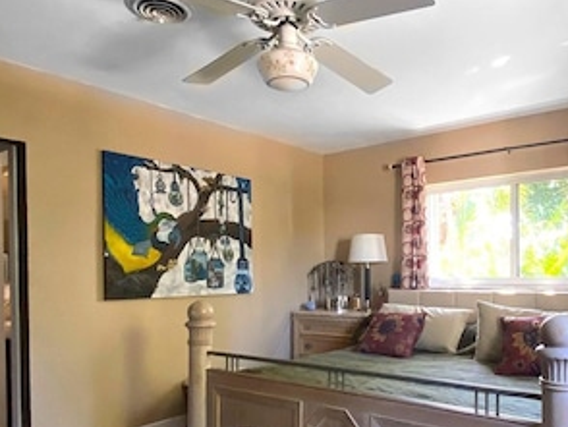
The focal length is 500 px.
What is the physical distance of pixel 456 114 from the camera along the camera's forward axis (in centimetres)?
397

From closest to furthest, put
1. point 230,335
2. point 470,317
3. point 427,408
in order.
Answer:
point 427,408
point 470,317
point 230,335

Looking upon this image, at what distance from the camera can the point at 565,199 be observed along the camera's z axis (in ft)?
11.9

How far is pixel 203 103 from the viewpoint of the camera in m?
3.93

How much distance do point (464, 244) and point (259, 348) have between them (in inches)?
82.4

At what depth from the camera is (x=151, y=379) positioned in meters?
3.78

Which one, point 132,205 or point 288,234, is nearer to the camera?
point 132,205

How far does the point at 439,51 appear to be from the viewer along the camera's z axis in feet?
9.42

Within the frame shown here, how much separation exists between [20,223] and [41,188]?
250 millimetres

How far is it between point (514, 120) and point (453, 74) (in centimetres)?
111

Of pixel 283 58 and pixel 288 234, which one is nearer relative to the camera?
pixel 283 58

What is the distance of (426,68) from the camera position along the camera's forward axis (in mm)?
3115

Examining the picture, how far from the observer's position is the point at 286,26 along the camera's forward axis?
2054mm

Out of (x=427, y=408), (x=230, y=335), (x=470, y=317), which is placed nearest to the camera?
(x=427, y=408)

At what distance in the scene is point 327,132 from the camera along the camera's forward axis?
180 inches

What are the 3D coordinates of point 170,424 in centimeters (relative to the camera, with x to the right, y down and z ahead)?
(-84, 165, 383)

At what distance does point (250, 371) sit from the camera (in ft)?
8.81

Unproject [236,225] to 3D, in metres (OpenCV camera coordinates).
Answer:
(-0.36, 0.13, 4.41)

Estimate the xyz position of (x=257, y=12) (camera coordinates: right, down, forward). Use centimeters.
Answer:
(-7, -75, 202)

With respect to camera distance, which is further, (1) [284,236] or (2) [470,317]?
(1) [284,236]

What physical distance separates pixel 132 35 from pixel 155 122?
1175 mm

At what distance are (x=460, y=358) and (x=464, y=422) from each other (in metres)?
1.64

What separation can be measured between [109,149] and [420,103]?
2.25m
